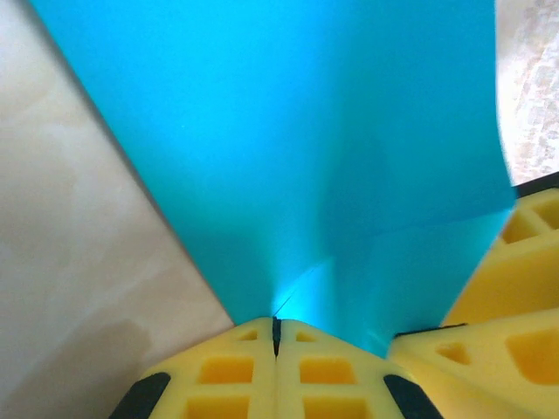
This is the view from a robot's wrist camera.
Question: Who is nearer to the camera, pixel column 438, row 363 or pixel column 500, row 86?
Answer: Pixel column 438, row 363 is closest.

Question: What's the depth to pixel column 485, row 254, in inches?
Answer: About 3.4 inches from the camera.

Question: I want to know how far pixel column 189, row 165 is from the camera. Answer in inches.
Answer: Depth: 2.6 inches.

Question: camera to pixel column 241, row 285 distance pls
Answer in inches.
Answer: I'd estimate 3.3 inches.

